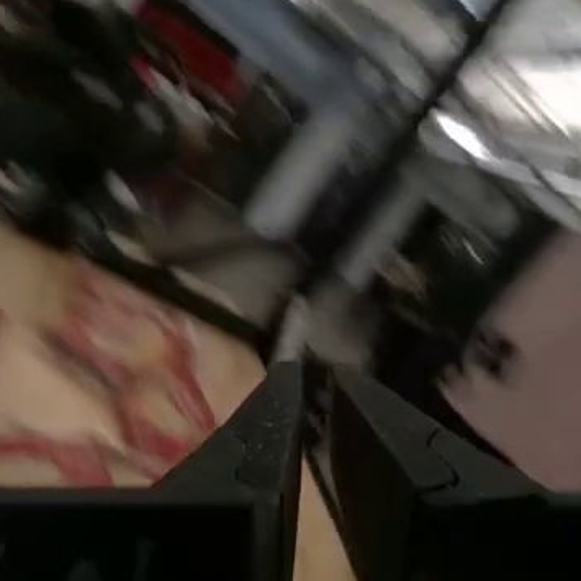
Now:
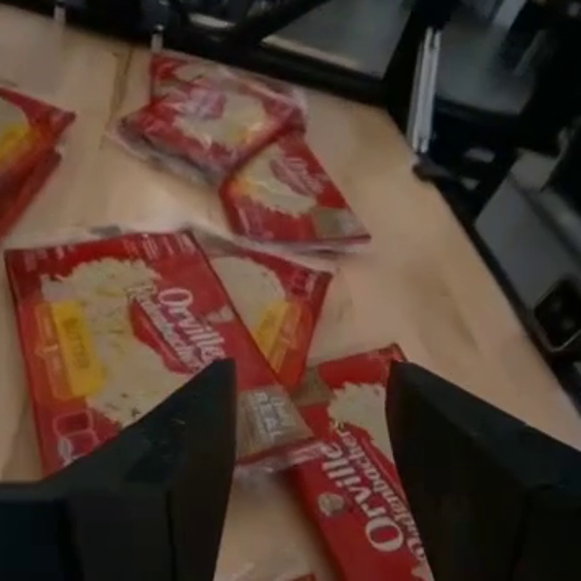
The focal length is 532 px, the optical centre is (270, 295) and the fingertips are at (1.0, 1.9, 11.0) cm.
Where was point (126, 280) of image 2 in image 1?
[31, 474]
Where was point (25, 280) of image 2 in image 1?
out of view
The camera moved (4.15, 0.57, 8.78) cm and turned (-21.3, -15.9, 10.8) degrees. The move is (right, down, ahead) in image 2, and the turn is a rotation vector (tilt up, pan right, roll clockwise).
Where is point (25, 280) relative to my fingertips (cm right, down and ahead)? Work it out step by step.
Match in image 1: out of view, so can't triangulate
Estimated depth ≈ 26.5 cm
Right of the camera = (x - centre x) × depth / focal length = (25 - 270) × 26.5 / 532 = -12.2 cm
Down from the camera = (y - centre y) × depth / focal length = (280 - 295) × 26.5 / 532 = -0.7 cm
Offset = (right, down, depth) - fingertips = (-12.2, -0.7, 26.5) - (1.0, 1.9, 11.0) = (-13.2, -2.6, 15.5) cm
Between the fingers? no
